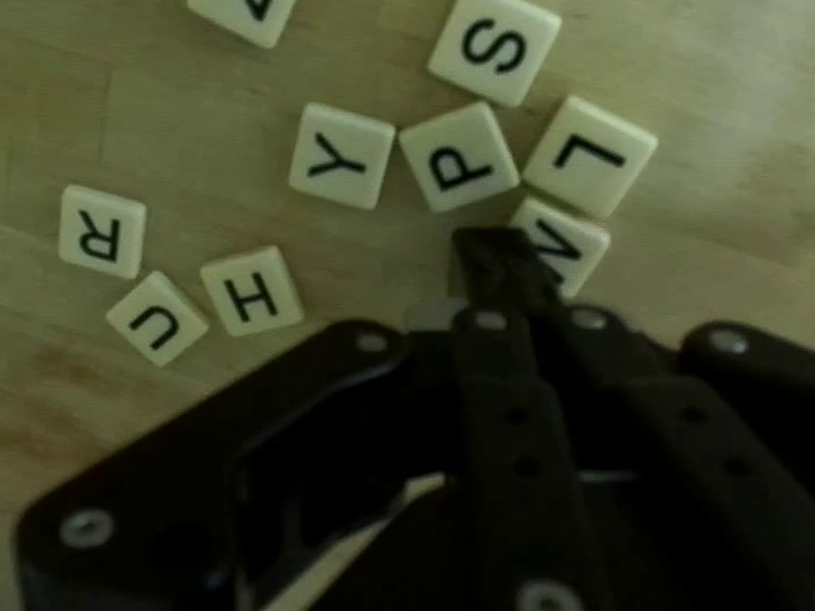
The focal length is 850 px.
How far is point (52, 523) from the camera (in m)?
0.09
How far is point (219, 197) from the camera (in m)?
0.18
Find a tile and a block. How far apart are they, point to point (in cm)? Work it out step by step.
Tile: pixel (461, 163), depth ~ 16.6 cm
Block: pixel (497, 36), depth ~ 15.4 cm
Gap in the image plane ~ 2.3 cm
Depth gap = 16.6 - 15.4 = 1.2 cm
Total distance = sqrt(gap in the image plane**2 + depth gap**2) = sqrt(2.3**2 + 1.2**2) = 2.6 cm
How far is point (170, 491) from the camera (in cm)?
9.0
